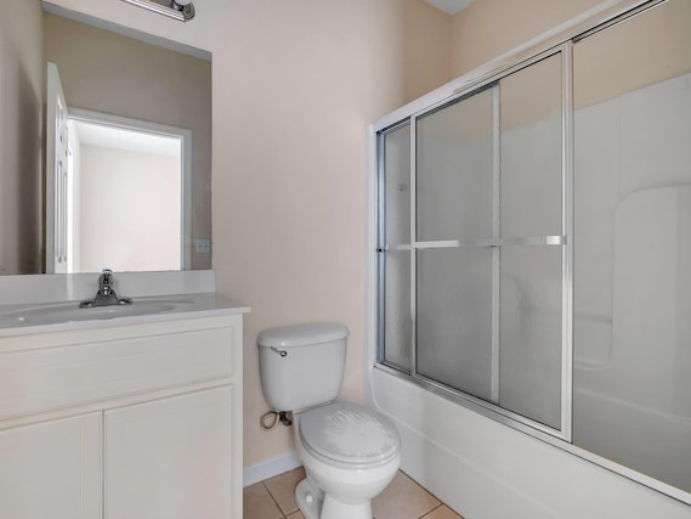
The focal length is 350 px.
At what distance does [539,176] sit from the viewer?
1.43 metres

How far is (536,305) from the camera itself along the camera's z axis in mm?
1460

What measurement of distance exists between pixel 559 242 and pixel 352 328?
3.58ft

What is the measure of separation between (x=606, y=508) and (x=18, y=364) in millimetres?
1623

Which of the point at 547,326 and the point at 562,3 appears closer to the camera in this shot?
the point at 547,326

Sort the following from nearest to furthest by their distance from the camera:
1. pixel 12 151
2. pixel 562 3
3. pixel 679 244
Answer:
1. pixel 12 151
2. pixel 679 244
3. pixel 562 3

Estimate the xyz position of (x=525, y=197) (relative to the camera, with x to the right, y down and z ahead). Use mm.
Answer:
(758, -261, 1494)

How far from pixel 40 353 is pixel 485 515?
5.09ft

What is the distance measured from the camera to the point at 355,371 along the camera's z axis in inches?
76.5

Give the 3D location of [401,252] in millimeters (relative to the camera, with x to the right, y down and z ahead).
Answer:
(307, -40, 1937)

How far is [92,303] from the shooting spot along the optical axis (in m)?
1.22

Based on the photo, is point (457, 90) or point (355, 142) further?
point (355, 142)

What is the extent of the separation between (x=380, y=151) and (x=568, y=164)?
3.28 feet

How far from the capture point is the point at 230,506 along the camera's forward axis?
114cm

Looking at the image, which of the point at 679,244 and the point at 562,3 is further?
the point at 562,3

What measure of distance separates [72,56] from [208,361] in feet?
4.01

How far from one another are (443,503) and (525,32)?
2.46 m

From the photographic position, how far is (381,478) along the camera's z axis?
1.18 m

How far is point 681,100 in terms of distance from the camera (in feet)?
4.64

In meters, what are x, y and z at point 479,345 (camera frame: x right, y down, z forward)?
(0.62, 0.40, 1.65)

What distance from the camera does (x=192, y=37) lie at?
1.48 metres

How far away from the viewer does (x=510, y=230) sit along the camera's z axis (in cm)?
152

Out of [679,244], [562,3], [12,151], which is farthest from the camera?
[562,3]
